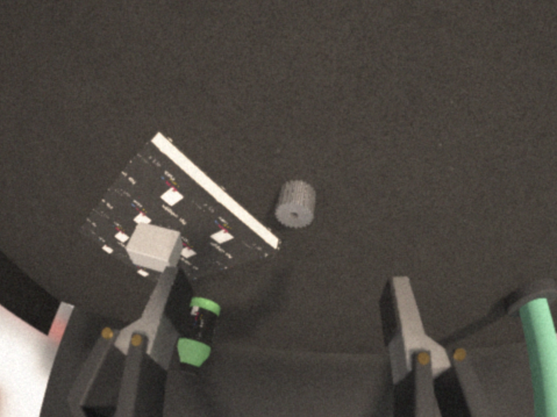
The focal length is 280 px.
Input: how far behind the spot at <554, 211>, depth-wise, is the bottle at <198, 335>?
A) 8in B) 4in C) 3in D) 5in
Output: A) 8in
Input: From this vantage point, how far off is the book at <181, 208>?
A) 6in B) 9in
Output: B) 9in
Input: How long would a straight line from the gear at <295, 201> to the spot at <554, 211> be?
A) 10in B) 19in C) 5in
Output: A) 10in
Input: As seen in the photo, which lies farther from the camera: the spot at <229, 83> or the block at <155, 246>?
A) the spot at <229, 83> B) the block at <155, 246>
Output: B) the block at <155, 246>
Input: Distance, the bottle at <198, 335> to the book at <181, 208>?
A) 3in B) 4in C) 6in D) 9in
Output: D) 9in
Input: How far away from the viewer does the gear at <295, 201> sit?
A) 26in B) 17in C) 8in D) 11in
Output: C) 8in
